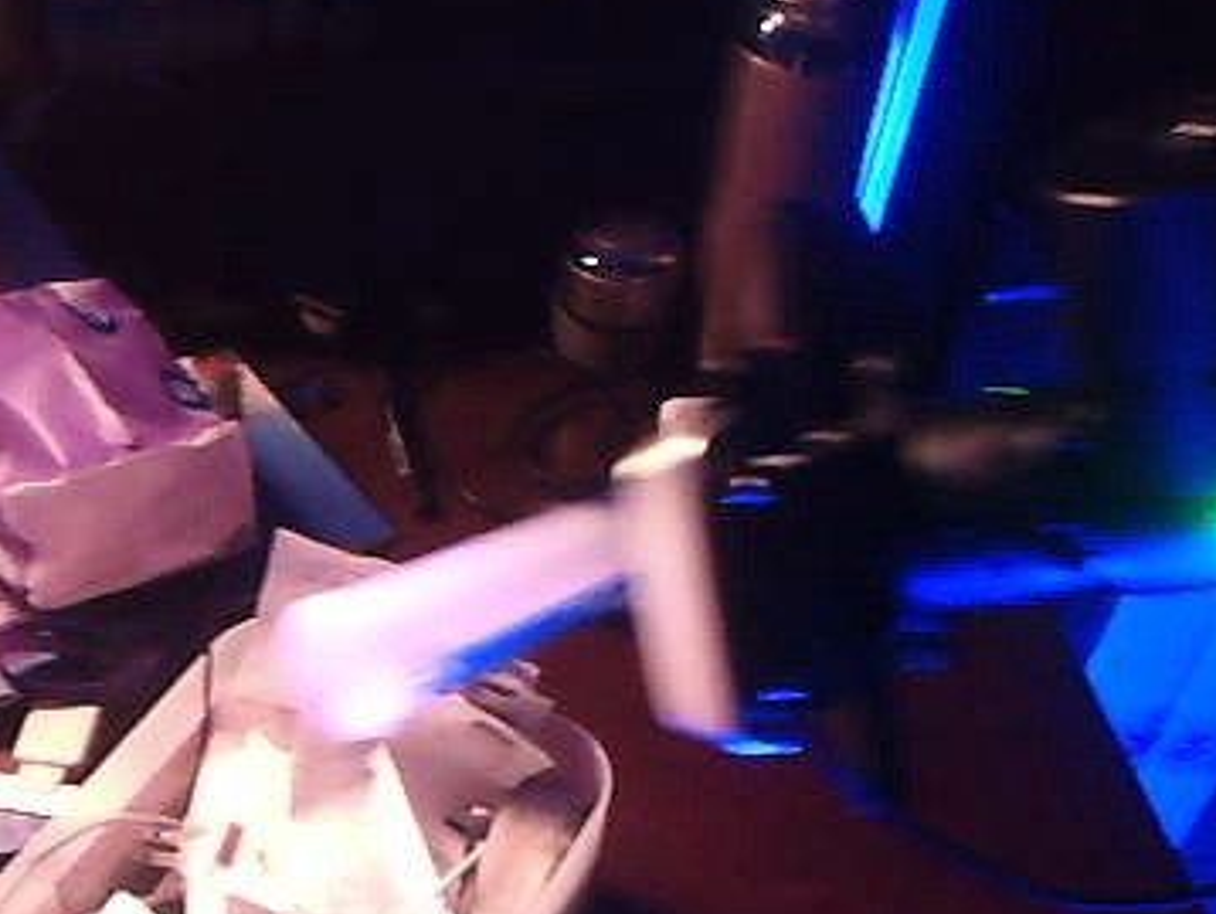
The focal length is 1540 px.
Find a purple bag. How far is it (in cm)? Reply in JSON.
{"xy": [93, 473], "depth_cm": 59.2}
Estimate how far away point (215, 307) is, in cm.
78.6
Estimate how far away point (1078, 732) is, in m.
0.675
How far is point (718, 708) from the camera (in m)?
0.346
